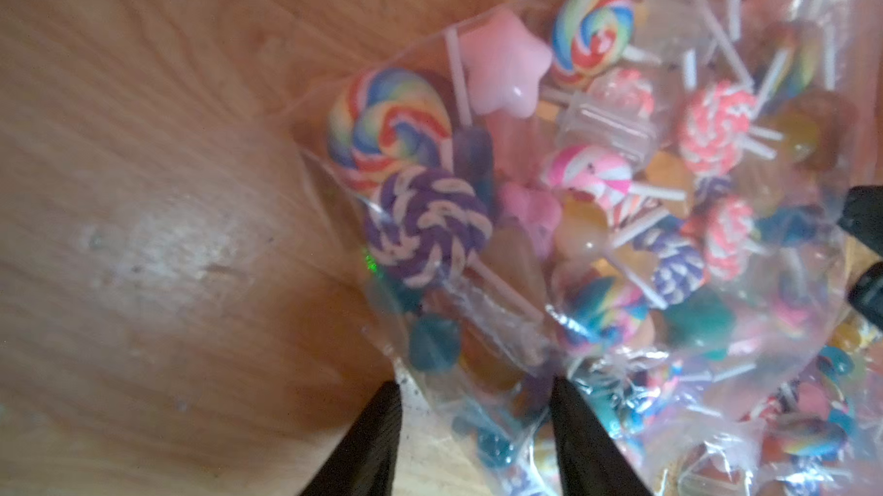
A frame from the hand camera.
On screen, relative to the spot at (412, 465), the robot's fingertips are higher.
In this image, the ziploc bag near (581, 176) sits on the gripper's right.
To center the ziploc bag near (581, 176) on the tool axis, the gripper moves 27 millimeters to the right and 58 millimeters up.
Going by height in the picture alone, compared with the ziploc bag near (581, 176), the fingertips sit lower.
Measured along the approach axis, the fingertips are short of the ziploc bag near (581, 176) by 14 millimeters.
